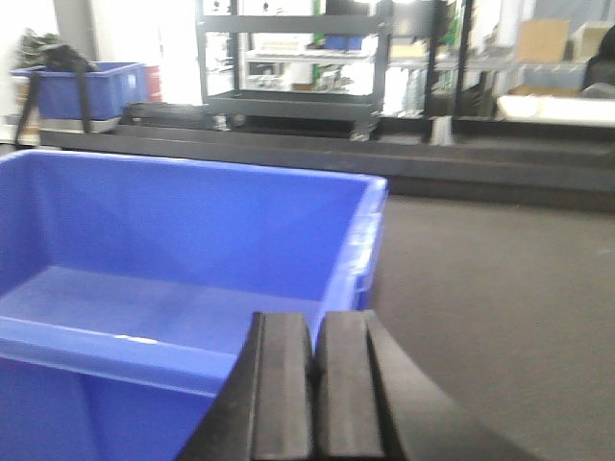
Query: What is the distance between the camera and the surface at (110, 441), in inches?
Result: 11.8 inches
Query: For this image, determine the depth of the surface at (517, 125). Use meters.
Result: 1.725 meters
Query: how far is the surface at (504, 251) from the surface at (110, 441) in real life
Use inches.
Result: 24.7 inches
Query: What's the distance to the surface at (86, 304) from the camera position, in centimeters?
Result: 57.8 centimeters
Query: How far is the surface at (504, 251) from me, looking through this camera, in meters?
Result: 0.746 meters
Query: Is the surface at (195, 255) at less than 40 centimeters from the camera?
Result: no
